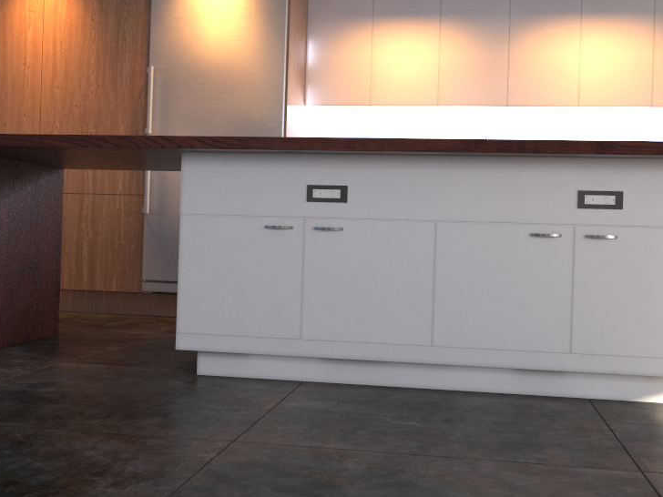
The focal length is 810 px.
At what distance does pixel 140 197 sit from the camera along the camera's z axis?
5.54 metres

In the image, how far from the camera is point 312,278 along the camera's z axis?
10.5 feet

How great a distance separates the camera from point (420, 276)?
10.2ft

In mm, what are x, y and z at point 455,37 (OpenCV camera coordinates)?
(883, -1500, 5701)

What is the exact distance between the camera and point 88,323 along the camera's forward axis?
16.4 ft

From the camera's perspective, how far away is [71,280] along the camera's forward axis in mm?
5631

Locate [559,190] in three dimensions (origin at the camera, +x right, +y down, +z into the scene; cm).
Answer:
(86, -22, 302)

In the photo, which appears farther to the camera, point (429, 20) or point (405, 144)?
point (429, 20)

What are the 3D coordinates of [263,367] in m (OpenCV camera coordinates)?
(-0.27, 0.48, 3.28)

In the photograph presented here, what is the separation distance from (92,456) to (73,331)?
104 inches

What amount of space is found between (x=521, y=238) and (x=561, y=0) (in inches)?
125

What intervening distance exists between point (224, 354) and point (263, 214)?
1.97 feet

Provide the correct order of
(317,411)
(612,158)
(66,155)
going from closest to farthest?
(317,411) < (612,158) < (66,155)

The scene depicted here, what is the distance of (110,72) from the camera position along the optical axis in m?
5.57

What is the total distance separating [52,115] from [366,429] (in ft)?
13.3

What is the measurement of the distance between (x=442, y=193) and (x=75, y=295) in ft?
11.3

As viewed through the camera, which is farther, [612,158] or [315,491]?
[612,158]

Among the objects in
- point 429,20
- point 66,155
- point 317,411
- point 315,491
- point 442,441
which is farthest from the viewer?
point 429,20

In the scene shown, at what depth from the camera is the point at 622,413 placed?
111 inches

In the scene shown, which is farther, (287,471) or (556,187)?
(556,187)

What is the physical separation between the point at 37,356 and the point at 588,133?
13.2ft

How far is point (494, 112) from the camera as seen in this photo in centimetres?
589

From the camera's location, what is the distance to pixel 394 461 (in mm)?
2134
